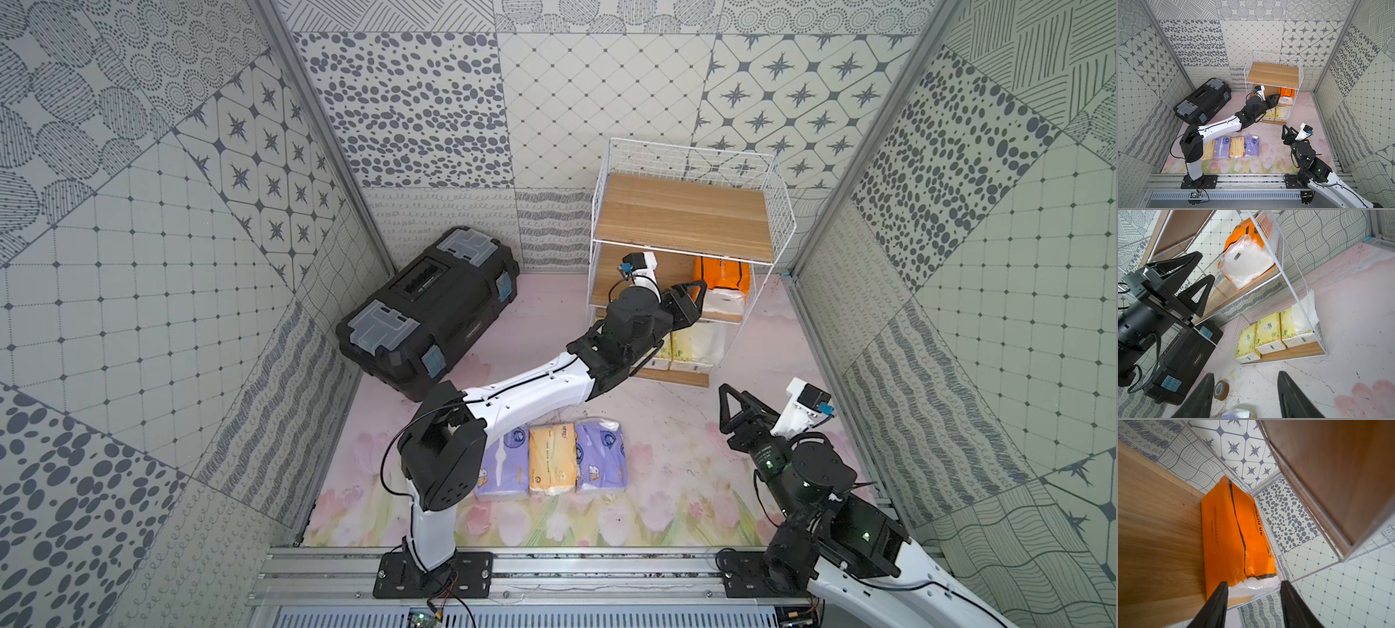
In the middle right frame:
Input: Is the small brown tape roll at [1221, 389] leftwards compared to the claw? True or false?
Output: True.
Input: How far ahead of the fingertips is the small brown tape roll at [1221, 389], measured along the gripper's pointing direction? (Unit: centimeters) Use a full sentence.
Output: The small brown tape roll at [1221, 389] lies ahead of the gripper tips, along the gripper axis, by 19.3 cm.
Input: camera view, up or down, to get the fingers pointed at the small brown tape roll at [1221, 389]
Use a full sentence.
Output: To point straight at the small brown tape roll at [1221, 389], the robot's hand shifts in its camera picture down.
